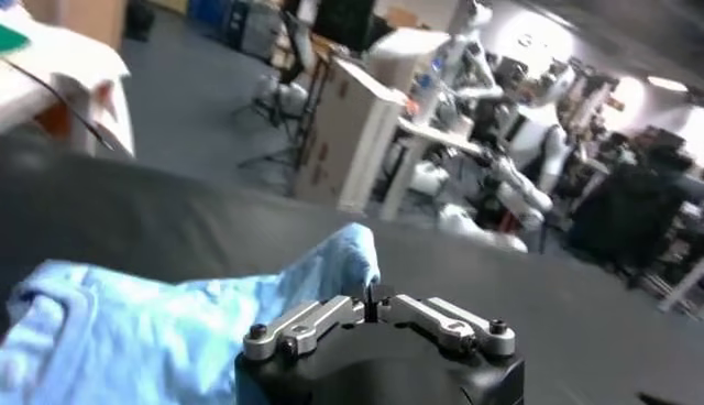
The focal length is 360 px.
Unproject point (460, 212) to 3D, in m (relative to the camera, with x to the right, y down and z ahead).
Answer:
(0.689, 0.058, 2.309)

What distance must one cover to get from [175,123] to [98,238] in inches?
101.73

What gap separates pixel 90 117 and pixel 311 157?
1.036 metres

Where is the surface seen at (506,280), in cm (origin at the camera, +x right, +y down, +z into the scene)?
(25.8, 12.8, 60.4)

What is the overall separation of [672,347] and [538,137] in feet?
4.951

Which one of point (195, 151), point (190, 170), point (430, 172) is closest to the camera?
point (190, 170)

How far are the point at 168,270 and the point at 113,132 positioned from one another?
2.664 feet

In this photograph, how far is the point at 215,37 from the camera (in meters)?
5.914

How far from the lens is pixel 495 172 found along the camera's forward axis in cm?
174.9

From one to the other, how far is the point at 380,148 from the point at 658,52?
6192 millimetres

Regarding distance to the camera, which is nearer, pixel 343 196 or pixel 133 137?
pixel 343 196

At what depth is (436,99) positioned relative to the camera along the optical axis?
140.4cm

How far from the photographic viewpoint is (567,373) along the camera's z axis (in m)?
0.455

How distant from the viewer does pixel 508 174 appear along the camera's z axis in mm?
1730

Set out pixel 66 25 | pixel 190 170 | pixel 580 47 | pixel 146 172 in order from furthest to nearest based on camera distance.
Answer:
1. pixel 580 47
2. pixel 190 170
3. pixel 66 25
4. pixel 146 172

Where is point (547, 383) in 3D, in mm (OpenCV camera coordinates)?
(231, 213, 425)

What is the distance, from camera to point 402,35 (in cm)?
277.6

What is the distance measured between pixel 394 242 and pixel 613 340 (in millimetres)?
381

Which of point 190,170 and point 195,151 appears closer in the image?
point 190,170

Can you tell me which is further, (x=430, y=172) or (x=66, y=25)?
(x=430, y=172)

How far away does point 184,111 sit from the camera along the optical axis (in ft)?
9.430

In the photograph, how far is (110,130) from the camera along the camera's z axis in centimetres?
96.8

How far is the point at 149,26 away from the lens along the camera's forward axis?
14.047 feet
